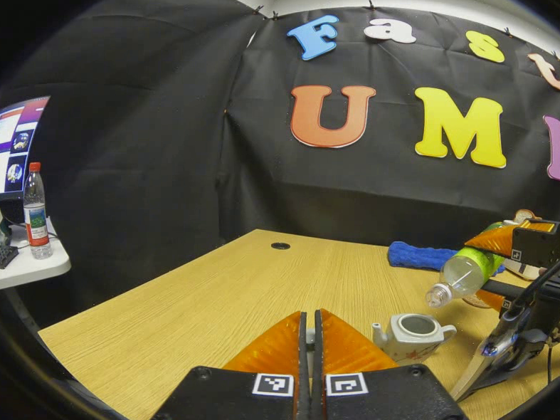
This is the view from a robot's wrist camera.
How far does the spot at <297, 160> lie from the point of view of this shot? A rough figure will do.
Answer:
In camera coordinates, the spot at <297, 160> has a depth of 30in.
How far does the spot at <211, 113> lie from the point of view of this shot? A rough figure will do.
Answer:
In camera coordinates, the spot at <211, 113> has a depth of 32in.
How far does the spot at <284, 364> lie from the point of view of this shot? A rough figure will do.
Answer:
In camera coordinates, the spot at <284, 364> has a depth of 3in.
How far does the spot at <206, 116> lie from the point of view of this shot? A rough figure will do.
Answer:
In camera coordinates, the spot at <206, 116> has a depth of 31in.
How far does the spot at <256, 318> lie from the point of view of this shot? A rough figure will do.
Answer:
In camera coordinates, the spot at <256, 318> has a depth of 11in.
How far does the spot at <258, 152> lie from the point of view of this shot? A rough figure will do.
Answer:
In camera coordinates, the spot at <258, 152> has a depth of 32in.
